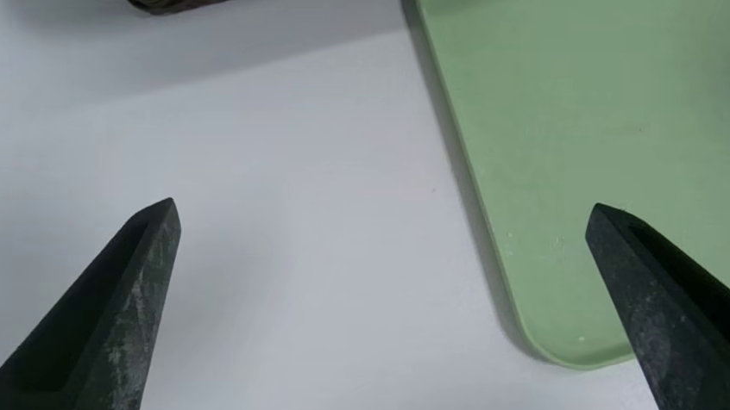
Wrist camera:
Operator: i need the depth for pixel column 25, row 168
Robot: It's roughly 32.6 centimeters from the lens.
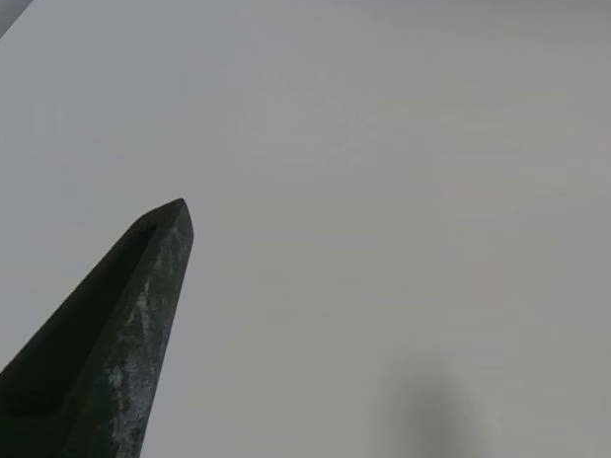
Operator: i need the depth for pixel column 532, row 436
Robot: It's roughly 17.9 centimeters from the lens.
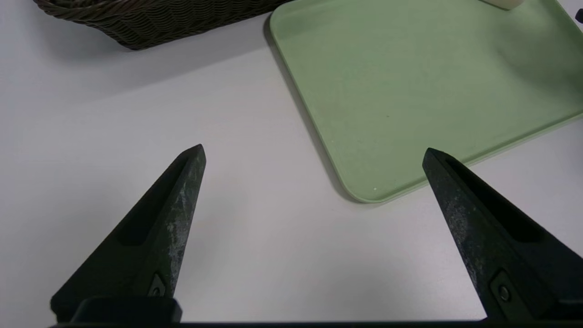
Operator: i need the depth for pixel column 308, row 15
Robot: It's roughly 37.4 centimeters from the lens.
